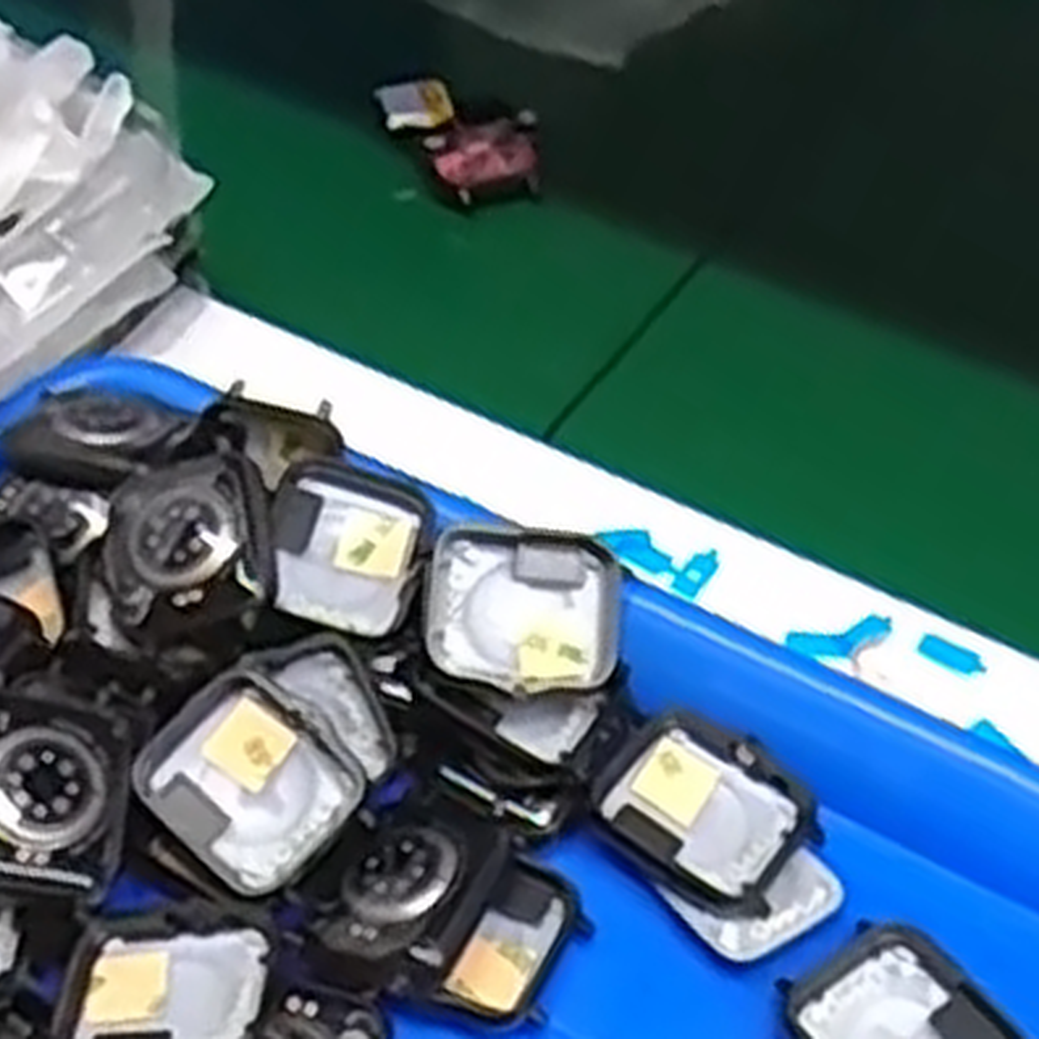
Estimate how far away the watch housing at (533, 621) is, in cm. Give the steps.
Opposite edges: (421, 611), (620, 611)
Real size ≈ 4.5 cm
Size in pixels = 620 − 421 = 199 px
Focal length ≈ 1710 px
Depth = focal length × real size / size in pixels = 1710 × 4.5 / 199 = 38.7 cm
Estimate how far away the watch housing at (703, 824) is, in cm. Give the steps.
Opposite edges: (619, 750), (783, 867)
Real size ≈ 4.4 cm
Size in pixels = √((783 − 619)² + (867 − 750)²) = 201 px
Depth = focal length × real size / size in pixels = 1710 × 4.4 / 201 = 37.4 cm
